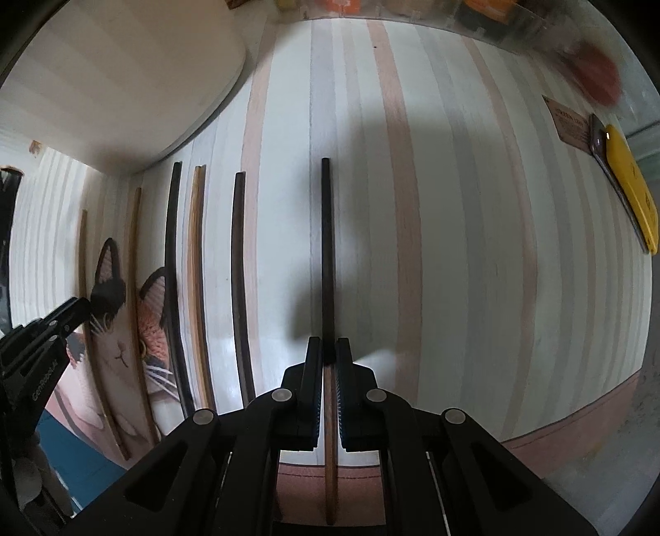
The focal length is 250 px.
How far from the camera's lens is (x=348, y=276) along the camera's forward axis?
128 millimetres

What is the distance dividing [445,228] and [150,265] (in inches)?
7.09

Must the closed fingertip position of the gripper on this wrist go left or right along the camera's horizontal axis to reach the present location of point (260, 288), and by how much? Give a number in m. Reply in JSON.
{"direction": "left", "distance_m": 0.037}

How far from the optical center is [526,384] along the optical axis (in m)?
0.123

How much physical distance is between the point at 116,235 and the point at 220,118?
114 mm

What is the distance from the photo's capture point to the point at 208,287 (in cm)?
13.3

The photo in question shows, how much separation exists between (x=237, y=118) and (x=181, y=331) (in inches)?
5.46

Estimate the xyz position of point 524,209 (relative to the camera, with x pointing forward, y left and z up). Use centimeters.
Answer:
(12.1, -12.4, 4.5)

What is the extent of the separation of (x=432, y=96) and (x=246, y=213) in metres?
0.140

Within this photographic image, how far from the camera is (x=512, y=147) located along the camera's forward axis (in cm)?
12.0

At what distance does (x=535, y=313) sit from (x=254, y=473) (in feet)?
0.560

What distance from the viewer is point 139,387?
5.44 inches

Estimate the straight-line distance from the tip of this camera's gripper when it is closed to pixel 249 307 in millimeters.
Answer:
49

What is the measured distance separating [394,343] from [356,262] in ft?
0.154

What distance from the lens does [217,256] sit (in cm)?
13.2

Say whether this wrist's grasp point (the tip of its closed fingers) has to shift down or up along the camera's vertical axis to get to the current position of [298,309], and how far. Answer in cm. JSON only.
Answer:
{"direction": "up", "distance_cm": 2.2}

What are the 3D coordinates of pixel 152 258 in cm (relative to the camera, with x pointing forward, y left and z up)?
(13.5, 11.4, 1.4)

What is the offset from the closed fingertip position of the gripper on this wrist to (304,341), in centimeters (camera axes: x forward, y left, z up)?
(0.1, 1.4, 0.5)

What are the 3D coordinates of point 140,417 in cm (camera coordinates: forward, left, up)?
(13.9, 15.2, -11.0)

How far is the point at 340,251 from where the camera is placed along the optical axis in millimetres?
128

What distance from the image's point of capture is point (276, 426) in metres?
0.065

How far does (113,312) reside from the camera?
0.138 m
